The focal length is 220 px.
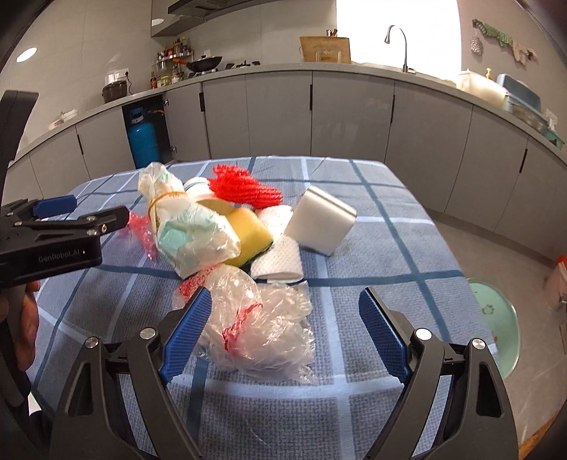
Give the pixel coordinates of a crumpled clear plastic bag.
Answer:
(262, 329)

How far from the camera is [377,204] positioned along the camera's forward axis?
31.2cm

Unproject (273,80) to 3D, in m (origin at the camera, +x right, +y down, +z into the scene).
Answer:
(-0.058, -0.863, 1.026)

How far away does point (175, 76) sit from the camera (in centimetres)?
141.0

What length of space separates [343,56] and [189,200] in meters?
1.569

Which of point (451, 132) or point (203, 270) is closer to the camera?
point (203, 270)

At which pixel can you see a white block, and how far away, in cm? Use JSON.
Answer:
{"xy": [319, 226], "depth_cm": 21.5}

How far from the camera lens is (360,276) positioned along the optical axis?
21.0 cm

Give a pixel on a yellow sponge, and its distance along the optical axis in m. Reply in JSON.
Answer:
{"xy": [247, 237], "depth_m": 0.202}

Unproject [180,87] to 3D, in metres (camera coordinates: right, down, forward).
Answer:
(-0.793, -1.119, 1.269)

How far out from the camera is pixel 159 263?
0.732ft

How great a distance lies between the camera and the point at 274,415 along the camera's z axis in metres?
0.110

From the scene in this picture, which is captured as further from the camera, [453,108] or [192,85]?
[192,85]

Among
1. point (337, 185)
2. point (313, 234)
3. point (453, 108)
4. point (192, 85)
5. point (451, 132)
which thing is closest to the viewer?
point (313, 234)

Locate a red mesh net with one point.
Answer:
[245, 189]

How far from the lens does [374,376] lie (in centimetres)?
12.9

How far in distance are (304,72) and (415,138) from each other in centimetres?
67.0

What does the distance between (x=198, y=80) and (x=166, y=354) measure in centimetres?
169.1

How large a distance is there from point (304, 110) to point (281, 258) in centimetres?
111.1

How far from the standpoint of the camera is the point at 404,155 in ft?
3.165

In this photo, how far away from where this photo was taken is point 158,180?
188 millimetres

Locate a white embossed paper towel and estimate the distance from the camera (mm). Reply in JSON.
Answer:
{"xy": [279, 262], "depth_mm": 209}
